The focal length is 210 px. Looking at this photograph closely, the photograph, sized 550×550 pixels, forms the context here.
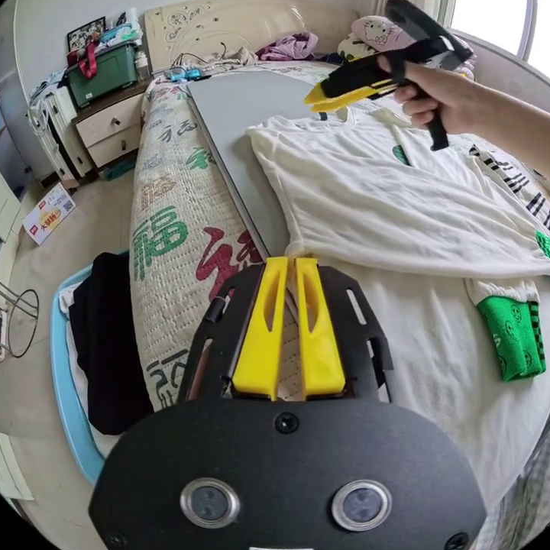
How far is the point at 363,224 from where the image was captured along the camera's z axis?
0.204m

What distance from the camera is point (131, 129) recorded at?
91.6cm

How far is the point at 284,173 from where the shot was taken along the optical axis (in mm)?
251

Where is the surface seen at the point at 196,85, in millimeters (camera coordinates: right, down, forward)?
(-366, -811, 668)

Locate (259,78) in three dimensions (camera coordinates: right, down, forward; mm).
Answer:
(-85, -822, 664)

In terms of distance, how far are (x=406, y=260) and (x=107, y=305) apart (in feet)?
1.605

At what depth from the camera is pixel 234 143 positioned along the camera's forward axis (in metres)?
0.321

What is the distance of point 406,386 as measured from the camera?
13.0 centimetres

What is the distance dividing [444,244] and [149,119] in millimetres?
849

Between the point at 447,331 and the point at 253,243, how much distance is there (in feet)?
0.687

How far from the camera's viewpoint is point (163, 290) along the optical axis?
0.203 meters

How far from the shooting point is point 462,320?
15.2 cm

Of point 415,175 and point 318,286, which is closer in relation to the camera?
point 318,286

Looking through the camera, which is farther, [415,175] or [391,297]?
[415,175]

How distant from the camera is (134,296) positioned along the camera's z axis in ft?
0.719

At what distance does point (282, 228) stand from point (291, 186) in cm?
5.9

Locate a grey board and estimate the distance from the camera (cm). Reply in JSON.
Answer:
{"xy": [244, 110], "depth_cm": 41.6}

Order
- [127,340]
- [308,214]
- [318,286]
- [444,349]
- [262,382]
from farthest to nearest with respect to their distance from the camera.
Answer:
[127,340], [308,214], [444,349], [318,286], [262,382]
